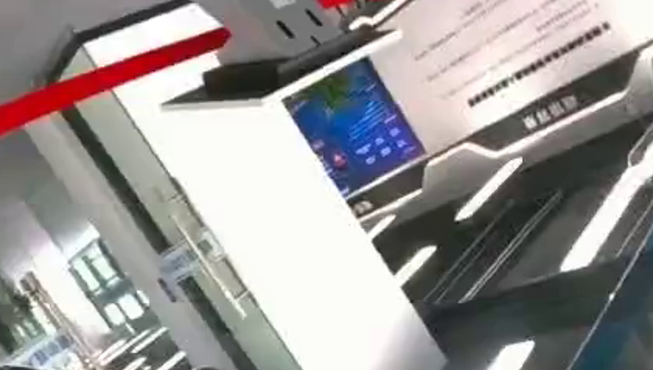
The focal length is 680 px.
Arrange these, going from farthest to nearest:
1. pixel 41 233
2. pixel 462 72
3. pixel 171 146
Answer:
pixel 462 72
pixel 41 233
pixel 171 146

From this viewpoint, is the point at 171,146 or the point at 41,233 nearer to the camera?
the point at 171,146

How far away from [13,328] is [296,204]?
209.5cm

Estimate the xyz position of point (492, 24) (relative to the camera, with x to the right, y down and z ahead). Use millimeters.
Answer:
(1334, -1284, 5633)

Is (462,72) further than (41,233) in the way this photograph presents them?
Yes

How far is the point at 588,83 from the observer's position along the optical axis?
539.7cm

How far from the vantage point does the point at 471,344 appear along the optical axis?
355.5 centimetres

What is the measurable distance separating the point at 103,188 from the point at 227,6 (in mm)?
2362

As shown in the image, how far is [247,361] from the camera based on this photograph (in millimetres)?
3530

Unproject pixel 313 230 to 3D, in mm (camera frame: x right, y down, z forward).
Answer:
(-69, 241, 3441)

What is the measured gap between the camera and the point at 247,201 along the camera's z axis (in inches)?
129.15

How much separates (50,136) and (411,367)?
224.6cm

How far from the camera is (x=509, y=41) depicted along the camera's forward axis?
561.6 cm

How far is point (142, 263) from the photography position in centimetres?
357.5

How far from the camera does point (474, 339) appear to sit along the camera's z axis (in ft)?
11.73

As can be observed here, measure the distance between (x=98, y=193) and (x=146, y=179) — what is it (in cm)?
42.2

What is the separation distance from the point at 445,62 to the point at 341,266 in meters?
2.95

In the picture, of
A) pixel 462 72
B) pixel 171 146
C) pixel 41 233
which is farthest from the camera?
pixel 462 72

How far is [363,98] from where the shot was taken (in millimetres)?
5630

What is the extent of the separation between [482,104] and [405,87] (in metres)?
0.70

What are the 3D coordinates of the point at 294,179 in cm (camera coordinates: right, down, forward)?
(-16.5, -2.0, 346.9)

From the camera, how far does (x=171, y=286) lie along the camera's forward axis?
11.707 ft
